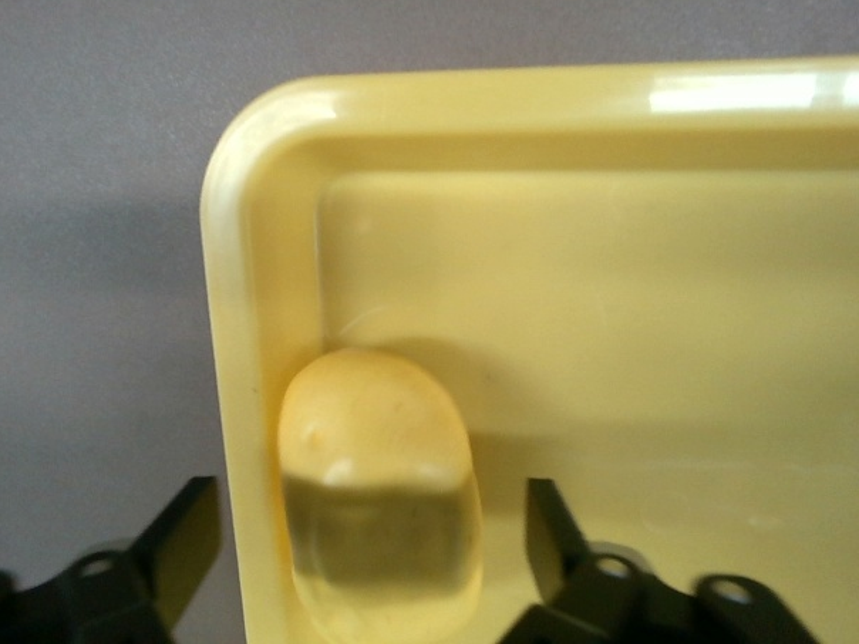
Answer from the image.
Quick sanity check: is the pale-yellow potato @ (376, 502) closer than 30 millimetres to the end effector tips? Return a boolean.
True
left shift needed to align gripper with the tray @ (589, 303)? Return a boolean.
False
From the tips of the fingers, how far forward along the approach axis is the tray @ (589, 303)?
8 millimetres
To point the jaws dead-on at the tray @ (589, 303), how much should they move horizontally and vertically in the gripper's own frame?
65 millimetres to the right, 63 millimetres up
